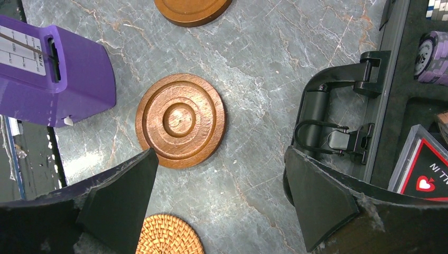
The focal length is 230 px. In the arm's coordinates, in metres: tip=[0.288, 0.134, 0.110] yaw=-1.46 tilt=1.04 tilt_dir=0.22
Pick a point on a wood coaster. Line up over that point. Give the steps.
Wood coaster: at (181, 115)
Spot straight below the gripper: (239, 156)
Error right in the image ~ -0.067 m
Error up in the image ~ 0.048 m
Image right, in the arm's axes = (cos(yaw), sin(yaw)) = (cos(-1.46), sin(-1.46)) = (0.111, -0.994)
Image up, in the arm's axes = (-sin(yaw), cos(yaw)) = (0.994, 0.111)
Move = error right * image right + error up * image up = -0.067 * (0.111, -0.994) + 0.048 * (0.994, 0.111) = (0.040, 0.072) m
Goal = tip + move = (0.288, 0.134) + (0.040, 0.072) = (0.328, 0.206) m
Length of the move = sqrt(0.040**2 + 0.072**2) = 0.082 m
Lined up already (within 0.02 m)? 0.082 >= 0.02, so no
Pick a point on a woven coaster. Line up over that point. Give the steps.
Woven coaster: at (168, 237)
Spot straight below the gripper: (239, 156)
Error right in the image ~ -0.080 m
Error up in the image ~ -0.089 m
Image right, in the arm's axes = (cos(yaw), sin(yaw)) = (cos(-1.46), sin(-1.46)) = (0.111, -0.994)
Image up, in the arm's axes = (-sin(yaw), cos(yaw)) = (0.994, 0.111)
Move = error right * image right + error up * image up = -0.080 * (0.111, -0.994) + (-0.089) * (0.994, 0.111) = (-0.097, 0.070) m
Goal = tip + move = (0.288, 0.134) + (-0.097, 0.070) = (0.191, 0.204) m
Length of the move = sqrt((-0.097)**2 + 0.070**2) = 0.120 m
Lined up already (within 0.02 m)? 0.120 >= 0.02, so no
